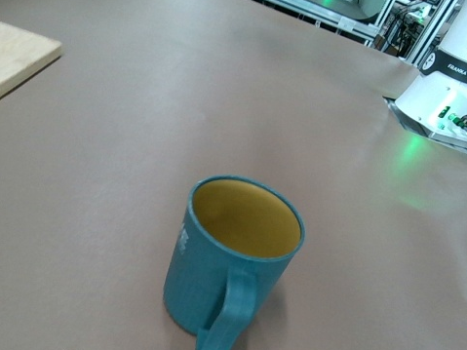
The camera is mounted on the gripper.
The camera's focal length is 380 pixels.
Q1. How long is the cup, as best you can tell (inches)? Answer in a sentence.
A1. At its longest, the cup measures roughly 4.6 in.

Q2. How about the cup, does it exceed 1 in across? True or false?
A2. true

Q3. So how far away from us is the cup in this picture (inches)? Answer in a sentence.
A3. The camera is separated from the cup by 11.5 in.

